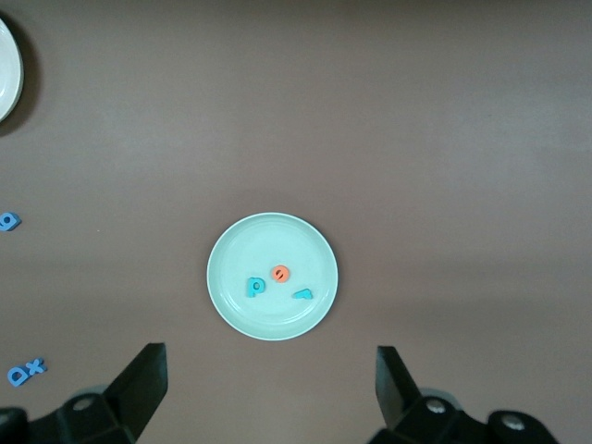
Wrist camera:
Measured at the fingertips, my distance to the green plate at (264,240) is 39.3 centimetres.
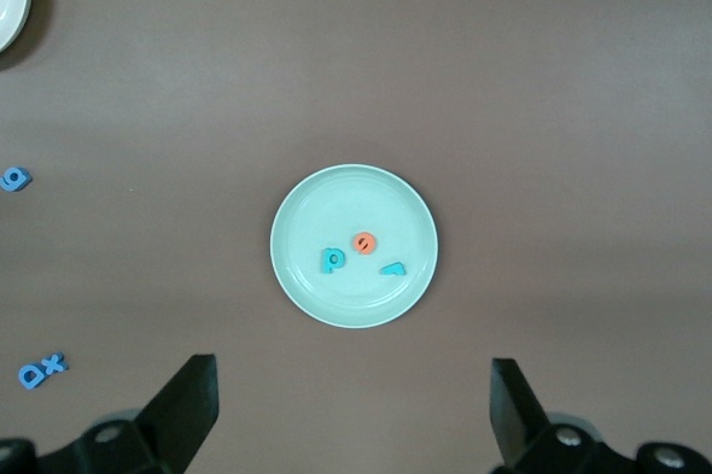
Measured at the fingertips, my distance to the blue plate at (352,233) is 40.7 centimetres.
